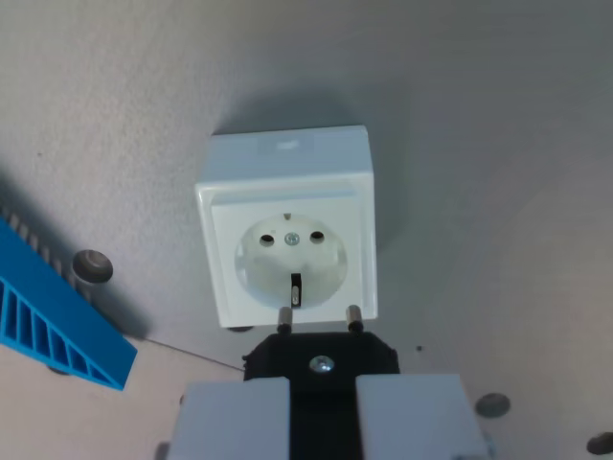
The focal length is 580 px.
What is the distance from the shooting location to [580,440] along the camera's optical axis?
1.026ft

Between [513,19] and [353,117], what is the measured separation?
6.7 centimetres

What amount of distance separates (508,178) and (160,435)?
22.5cm

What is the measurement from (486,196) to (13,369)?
24.8 centimetres

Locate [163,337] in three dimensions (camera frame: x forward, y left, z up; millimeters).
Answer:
(286, 72, -50)

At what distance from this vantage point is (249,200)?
0.196 meters

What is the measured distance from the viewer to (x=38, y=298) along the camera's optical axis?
0.242m

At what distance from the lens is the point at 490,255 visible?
0.258 m

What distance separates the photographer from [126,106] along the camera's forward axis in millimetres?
230

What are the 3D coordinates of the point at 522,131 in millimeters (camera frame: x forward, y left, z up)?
(230, -83, 41)

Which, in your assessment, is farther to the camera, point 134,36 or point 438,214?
point 438,214

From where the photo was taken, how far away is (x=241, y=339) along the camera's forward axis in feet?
0.934

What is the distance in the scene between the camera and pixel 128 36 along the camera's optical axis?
0.713 ft

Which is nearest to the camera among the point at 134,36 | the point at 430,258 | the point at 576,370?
the point at 134,36

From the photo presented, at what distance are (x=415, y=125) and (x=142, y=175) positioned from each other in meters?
0.114

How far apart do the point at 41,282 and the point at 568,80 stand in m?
0.228

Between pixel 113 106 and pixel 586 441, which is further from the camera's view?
pixel 586 441

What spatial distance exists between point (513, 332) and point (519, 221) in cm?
6.0

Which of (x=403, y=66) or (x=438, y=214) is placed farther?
(x=438, y=214)

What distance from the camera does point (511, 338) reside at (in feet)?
0.919

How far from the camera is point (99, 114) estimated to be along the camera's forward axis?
232 millimetres

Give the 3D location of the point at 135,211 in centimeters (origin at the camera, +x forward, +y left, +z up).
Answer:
(25.3, 7.6, 1.1)

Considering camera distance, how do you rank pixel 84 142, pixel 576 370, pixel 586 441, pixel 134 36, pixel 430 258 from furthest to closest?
pixel 586 441 > pixel 576 370 > pixel 430 258 > pixel 84 142 > pixel 134 36
